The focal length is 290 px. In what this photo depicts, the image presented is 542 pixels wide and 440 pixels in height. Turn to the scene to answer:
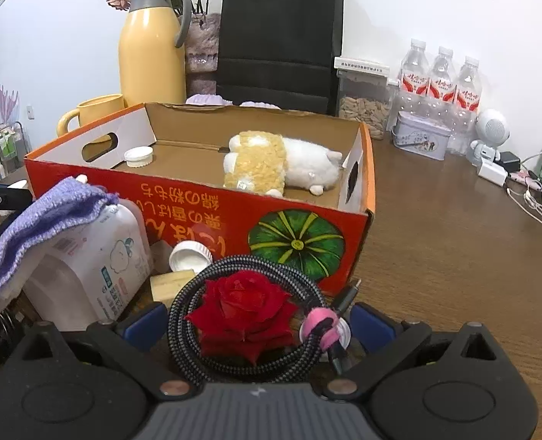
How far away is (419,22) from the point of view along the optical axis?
0.446 m

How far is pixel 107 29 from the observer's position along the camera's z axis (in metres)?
0.712

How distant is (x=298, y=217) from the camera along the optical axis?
6.28 inches

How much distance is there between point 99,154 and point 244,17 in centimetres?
41.8

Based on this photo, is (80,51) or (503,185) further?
(80,51)

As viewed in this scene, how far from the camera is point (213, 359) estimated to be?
0.118 m

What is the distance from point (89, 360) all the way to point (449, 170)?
0.538 metres

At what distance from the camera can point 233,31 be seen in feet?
1.697

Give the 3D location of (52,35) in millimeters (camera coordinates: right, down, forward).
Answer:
(-957, -853, 790)

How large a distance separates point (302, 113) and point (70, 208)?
304mm

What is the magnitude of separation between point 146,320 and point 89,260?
0.168 ft

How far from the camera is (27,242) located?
0.079m

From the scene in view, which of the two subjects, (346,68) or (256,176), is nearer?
(256,176)

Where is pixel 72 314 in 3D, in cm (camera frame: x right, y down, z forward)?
(-10.3, 4.8, 11.7)

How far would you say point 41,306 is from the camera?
0.114 m

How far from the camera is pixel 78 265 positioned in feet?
0.385

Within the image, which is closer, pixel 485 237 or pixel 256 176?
pixel 256 176

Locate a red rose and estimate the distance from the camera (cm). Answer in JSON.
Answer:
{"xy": [243, 315], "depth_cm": 11.1}

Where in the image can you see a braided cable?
(184, 324)
